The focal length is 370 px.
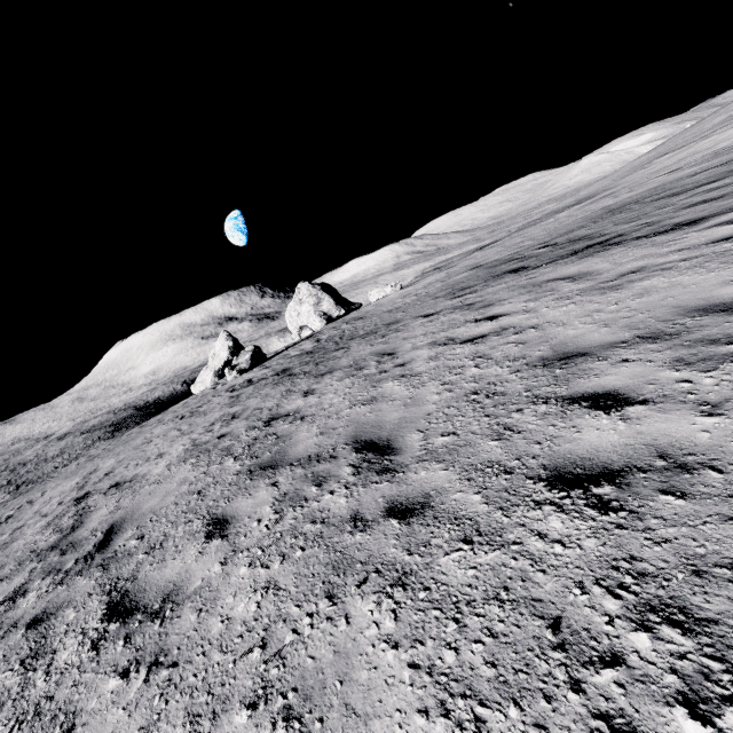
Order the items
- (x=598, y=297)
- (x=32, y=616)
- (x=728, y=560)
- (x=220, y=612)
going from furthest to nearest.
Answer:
(x=598, y=297) > (x=32, y=616) > (x=220, y=612) > (x=728, y=560)

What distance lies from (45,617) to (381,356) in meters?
6.35

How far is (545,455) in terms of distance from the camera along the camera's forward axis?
115 inches

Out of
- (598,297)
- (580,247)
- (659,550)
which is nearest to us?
(659,550)

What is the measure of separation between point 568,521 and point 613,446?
0.81 metres

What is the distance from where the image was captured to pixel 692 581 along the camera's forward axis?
172 cm

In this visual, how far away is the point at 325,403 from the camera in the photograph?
6.77 m

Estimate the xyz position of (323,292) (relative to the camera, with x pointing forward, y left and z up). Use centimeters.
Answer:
(3966, 465, 799)

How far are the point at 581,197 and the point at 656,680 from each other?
1299 inches

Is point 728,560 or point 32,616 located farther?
point 32,616

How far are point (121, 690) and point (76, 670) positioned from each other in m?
0.73

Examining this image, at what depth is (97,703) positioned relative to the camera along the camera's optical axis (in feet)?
8.25

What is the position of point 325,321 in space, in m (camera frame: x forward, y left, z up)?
(38.22, 4.24, 4.72)

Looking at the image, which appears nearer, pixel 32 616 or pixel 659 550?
pixel 659 550

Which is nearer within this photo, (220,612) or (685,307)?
(220,612)

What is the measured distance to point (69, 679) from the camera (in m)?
2.84

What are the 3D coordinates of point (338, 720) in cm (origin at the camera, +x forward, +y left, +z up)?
(181, 14, -175)

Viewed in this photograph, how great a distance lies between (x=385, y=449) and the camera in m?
4.15

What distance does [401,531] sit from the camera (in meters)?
2.80

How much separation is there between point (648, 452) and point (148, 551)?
5.03 m

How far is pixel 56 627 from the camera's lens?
11.7 feet

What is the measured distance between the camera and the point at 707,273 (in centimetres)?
477

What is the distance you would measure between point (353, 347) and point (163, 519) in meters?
7.07
